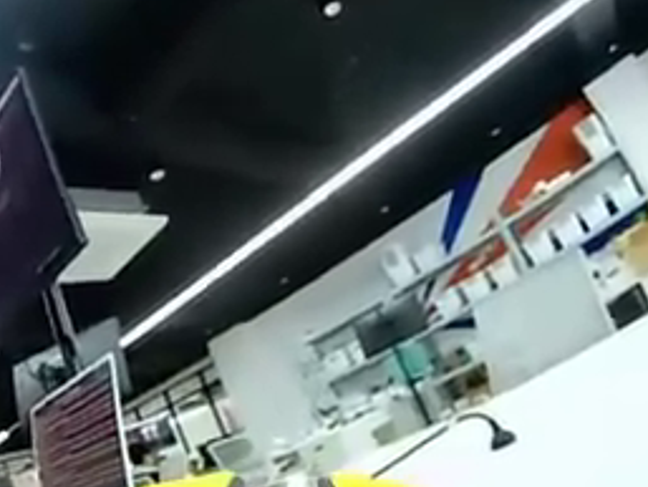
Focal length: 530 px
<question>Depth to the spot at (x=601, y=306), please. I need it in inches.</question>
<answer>The spot at (x=601, y=306) has a depth from the camera of 54.5 in.</answer>
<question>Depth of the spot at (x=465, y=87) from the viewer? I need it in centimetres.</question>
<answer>The spot at (x=465, y=87) appears at a camera distance of 374.8 cm.</answer>
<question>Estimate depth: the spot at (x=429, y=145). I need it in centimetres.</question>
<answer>The spot at (x=429, y=145) appears at a camera distance of 481.9 cm.</answer>
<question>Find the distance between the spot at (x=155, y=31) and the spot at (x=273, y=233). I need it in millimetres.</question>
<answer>The straight-line distance between the spot at (x=155, y=31) and the spot at (x=273, y=233) is 2379 mm.</answer>
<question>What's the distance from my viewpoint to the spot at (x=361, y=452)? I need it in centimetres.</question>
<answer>The z-distance from the camera to the spot at (x=361, y=452) is 355.4 cm.</answer>
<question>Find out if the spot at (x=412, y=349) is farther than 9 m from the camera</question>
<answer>no</answer>
